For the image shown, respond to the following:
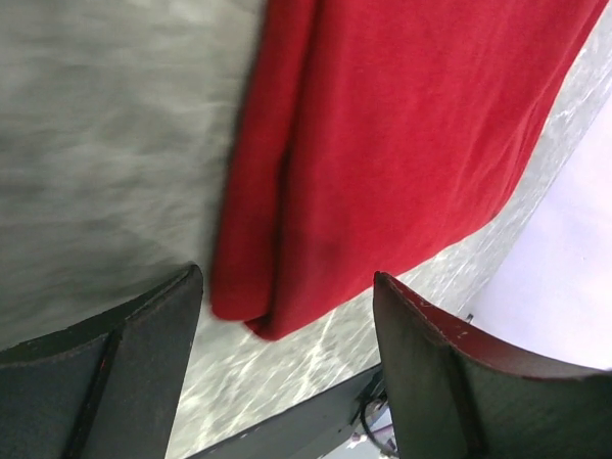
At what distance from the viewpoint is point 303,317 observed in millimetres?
176

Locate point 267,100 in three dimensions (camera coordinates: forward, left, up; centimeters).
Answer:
(11.7, 1.1, 3.8)

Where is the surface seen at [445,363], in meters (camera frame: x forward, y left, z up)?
(0.075, -0.026, -0.025)

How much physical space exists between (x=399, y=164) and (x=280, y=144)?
0.209 feet

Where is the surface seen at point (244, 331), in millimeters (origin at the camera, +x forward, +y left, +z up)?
(198, 30, -51)

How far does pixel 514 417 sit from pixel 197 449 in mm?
221

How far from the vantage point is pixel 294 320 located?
17.2 cm

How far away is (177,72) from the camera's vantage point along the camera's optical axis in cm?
10.6

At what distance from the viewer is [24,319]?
0.362 feet

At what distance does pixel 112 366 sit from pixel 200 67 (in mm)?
79

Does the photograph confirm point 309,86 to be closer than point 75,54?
No

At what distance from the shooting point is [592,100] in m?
0.521

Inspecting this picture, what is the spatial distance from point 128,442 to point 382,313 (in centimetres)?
8.1

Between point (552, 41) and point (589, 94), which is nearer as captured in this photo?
point (552, 41)

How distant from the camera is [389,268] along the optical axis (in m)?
0.212

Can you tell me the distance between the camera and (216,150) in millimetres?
128

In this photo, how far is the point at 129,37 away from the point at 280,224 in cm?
7.4

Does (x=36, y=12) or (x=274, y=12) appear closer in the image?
(x=36, y=12)

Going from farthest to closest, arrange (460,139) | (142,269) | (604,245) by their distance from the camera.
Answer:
(604,245)
(460,139)
(142,269)

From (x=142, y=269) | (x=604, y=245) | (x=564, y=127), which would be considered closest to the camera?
(x=142, y=269)

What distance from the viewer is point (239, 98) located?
0.125 m

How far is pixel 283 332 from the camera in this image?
0.175 metres

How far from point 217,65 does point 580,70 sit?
431mm
